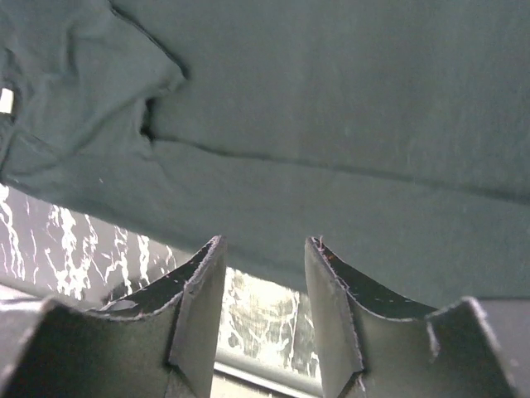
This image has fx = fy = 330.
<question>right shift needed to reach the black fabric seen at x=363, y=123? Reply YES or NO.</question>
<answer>YES</answer>
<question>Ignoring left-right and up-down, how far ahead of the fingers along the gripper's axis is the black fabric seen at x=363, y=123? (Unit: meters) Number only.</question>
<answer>0.165</answer>
